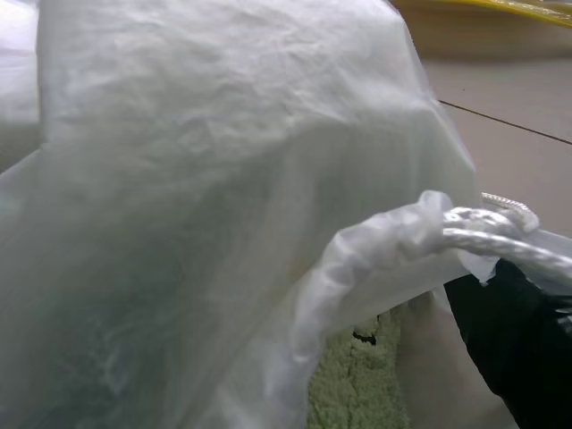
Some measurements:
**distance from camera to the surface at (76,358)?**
Roughly 3.0in

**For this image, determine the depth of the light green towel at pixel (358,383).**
Roughly 3.6in

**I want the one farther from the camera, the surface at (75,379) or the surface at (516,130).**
The surface at (516,130)

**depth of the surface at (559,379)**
Roughly 2.4in

